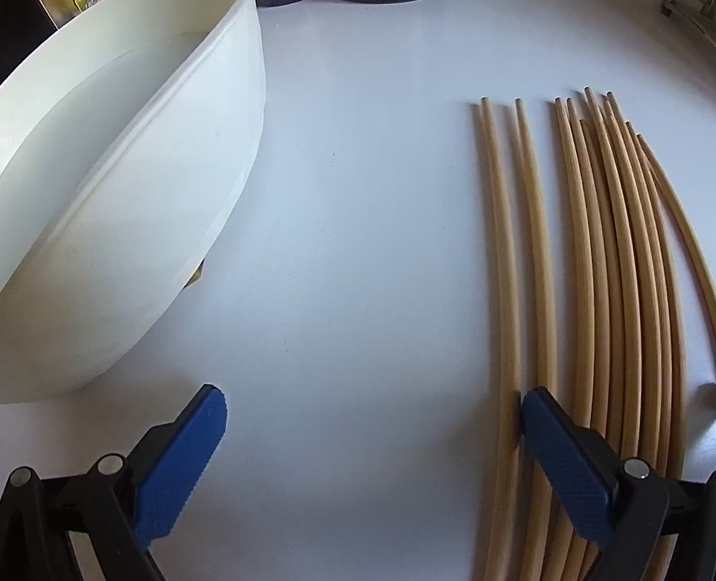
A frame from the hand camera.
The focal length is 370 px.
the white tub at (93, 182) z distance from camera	66mm
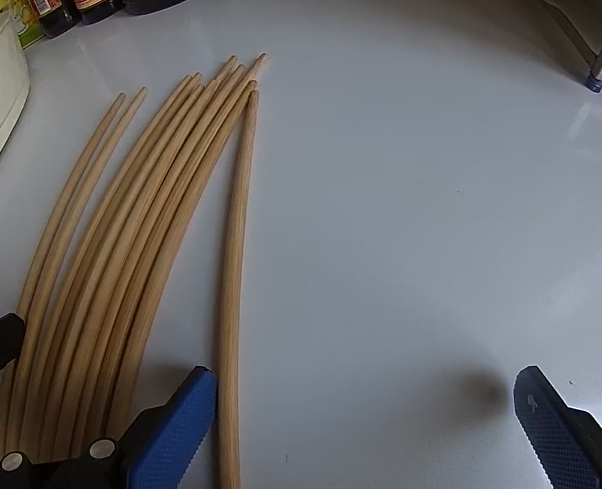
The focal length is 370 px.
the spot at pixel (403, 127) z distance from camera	160mm
